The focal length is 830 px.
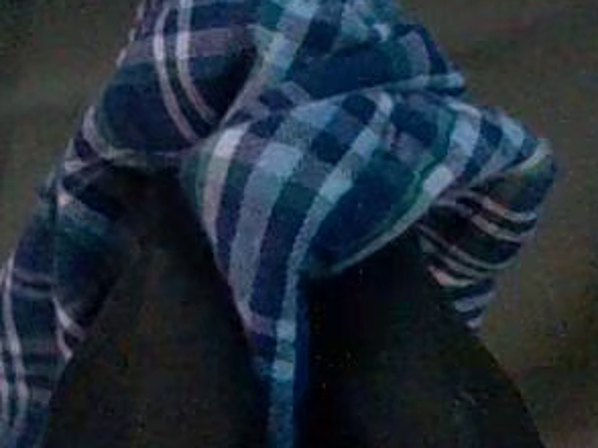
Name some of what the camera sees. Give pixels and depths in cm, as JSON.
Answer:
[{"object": "plaid cloth", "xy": [277, 151], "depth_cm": 6.3}]

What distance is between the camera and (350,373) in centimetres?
6.1

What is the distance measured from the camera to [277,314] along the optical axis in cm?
6.1

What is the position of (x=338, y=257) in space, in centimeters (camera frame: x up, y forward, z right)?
(-0.3, 6.6, 0.3)

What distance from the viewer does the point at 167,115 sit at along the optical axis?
0.271 ft

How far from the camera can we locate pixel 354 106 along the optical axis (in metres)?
0.070

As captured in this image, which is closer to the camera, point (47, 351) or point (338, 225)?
point (338, 225)

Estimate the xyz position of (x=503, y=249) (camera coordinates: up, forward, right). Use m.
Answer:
(-0.003, 0.100, 0.023)

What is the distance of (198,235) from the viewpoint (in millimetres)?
68

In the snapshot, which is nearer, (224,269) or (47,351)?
(224,269)

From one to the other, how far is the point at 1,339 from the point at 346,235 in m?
0.069

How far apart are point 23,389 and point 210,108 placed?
56 mm

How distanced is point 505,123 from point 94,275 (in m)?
0.046

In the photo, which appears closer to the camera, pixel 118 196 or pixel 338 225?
pixel 338 225

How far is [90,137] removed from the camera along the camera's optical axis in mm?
92

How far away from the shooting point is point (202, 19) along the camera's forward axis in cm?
8.0

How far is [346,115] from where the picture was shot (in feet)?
0.224
